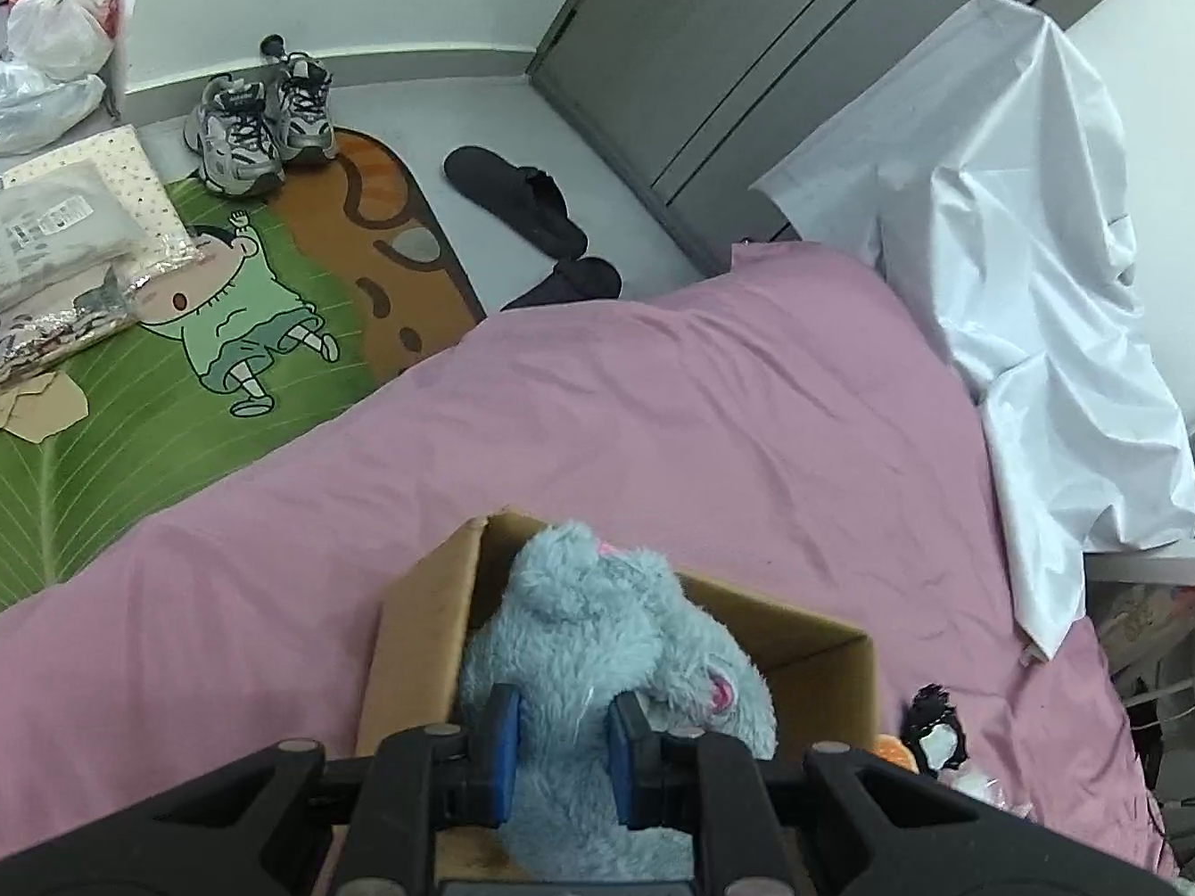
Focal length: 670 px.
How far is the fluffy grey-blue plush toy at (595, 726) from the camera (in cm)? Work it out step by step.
Real span ~ 7.7 cm
Endpoints: (509, 852), (685, 596)
Span in the image = sqrt((685 - 509)**2 + (852 - 596)**2) = 311 px
Distance from the camera = focal length * real span / span in the image = 670 * 7.7 / 311 = 16.6 cm
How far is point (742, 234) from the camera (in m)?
1.144
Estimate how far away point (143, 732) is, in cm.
18.6
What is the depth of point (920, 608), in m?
0.401
